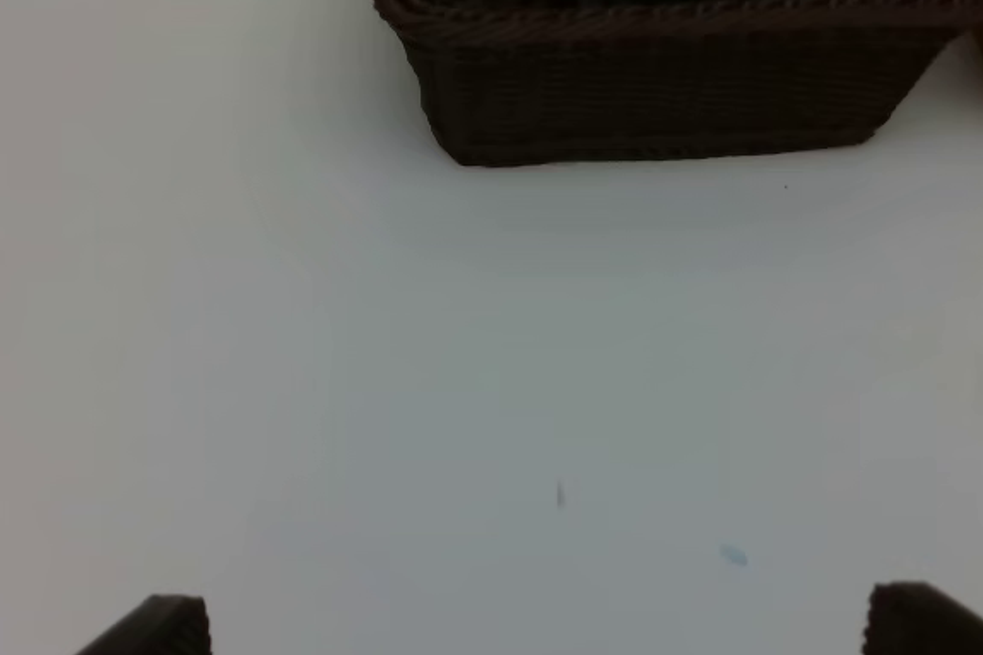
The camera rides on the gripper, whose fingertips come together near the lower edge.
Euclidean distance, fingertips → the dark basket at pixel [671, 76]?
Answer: Looks like 411 millimeters.
